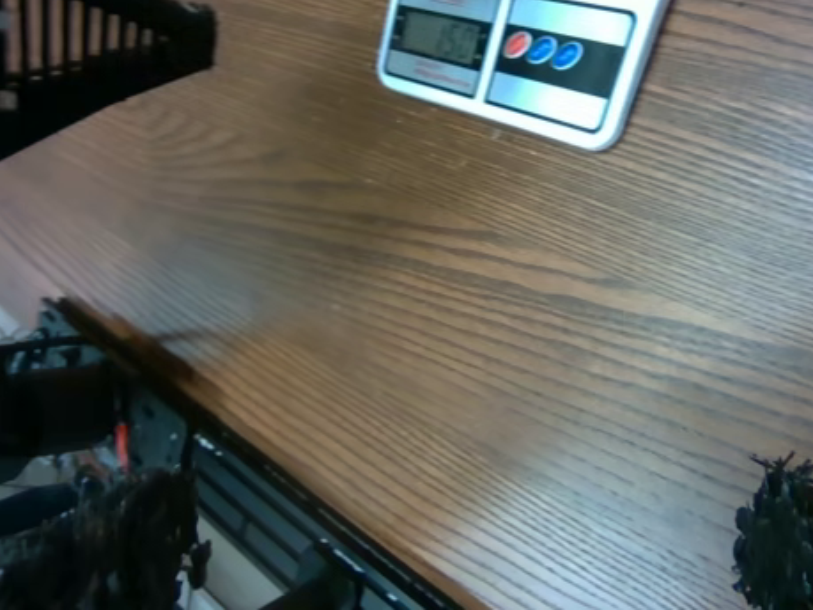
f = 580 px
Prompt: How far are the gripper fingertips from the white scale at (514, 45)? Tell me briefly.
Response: It measures 0.252 metres.

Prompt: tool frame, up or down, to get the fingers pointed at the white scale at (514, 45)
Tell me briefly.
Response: Move up.

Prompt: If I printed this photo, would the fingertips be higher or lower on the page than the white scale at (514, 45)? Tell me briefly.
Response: In the photo, the fingertips appear lower than the white scale at (514, 45).

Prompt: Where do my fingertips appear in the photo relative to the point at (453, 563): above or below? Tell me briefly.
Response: In the photo, the fingertips are above the point at (453, 563).

